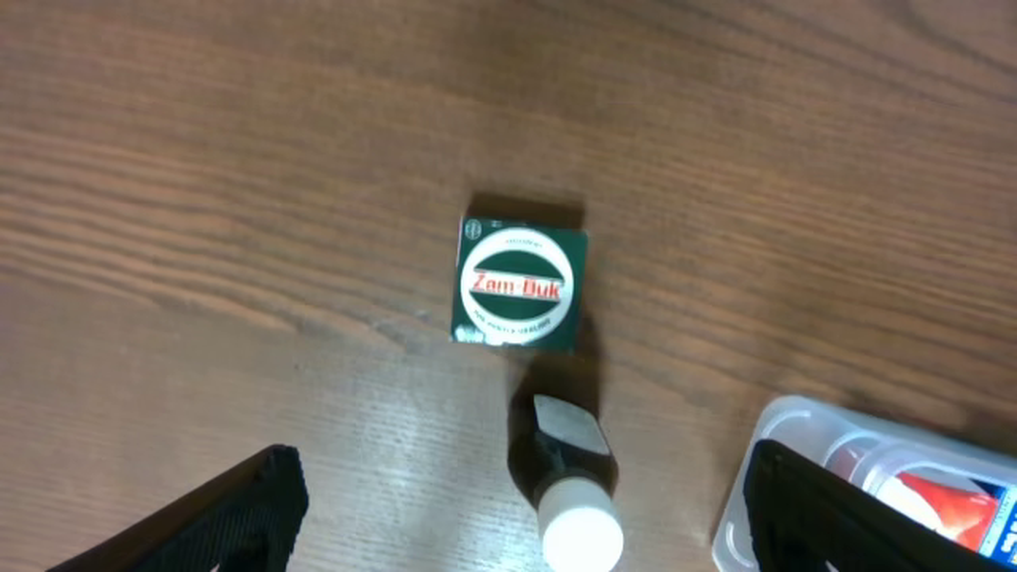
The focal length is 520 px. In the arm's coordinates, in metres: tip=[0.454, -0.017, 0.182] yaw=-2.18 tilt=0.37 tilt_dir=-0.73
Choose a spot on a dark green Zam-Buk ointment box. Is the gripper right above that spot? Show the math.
Dark green Zam-Buk ointment box: at (520, 267)
Where the gripper would land: (495, 325)
Error right in the image ≈ 0.012 m
Error up in the image ≈ 0.029 m
Image right, in the arm's axes = (cos(yaw), sin(yaw)) = (cos(-2.18), sin(-2.18)) = (-0.572, -0.820)
Image up, in the arm's axes = (-sin(yaw), cos(yaw)) = (0.820, -0.572)
Move = error right * image right + error up * image up = 0.012 * (-0.572, -0.820) + 0.029 * (0.820, -0.572) = (0.017, -0.026) m
New position = tip + move = (0.454, -0.017) + (0.017, -0.026) = (0.471, -0.043) m
Length of the move = sqrt(0.017^2 + (-0.026)^2) = 0.031 m
Lined up (within 0.02 m)? 0.031 >= 0.02, so no
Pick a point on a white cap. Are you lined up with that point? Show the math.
White cap: at (577, 517)
Where the gripper would land: (495, 325)
Error right in the image ≈ 0.028 m
Error up in the image ≈ -0.055 m
Image right, in the arm's axes = (cos(yaw), sin(yaw)) = (cos(-2.18), sin(-2.18)) = (-0.572, -0.820)
Image up, in the arm's axes = (-sin(yaw), cos(yaw)) = (0.820, -0.572)
Move = error right * image right + error up * image up = 0.028 * (-0.572, -0.820) + (-0.055) * (0.820, -0.572) = (-0.061, 0.008) m
New position = tip + move = (0.454, -0.017) + (-0.061, 0.008) = (0.393, -0.009) m
Length of the move = sqrt((-0.061)^2 + 0.008^2) = 0.062 m
Lined up (within 0.02 m)? 0.062 >= 0.02, so no
